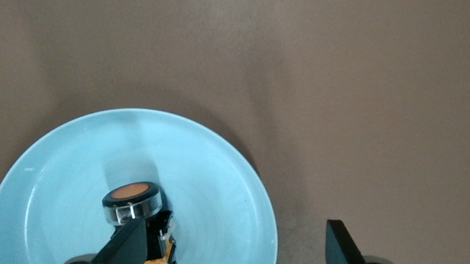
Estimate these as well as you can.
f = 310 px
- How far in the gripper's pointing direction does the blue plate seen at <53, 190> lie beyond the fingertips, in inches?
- Around 1.7 inches forward.
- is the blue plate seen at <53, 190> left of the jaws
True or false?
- true
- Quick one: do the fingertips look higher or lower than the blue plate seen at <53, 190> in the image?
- The fingertips are lower in the image.
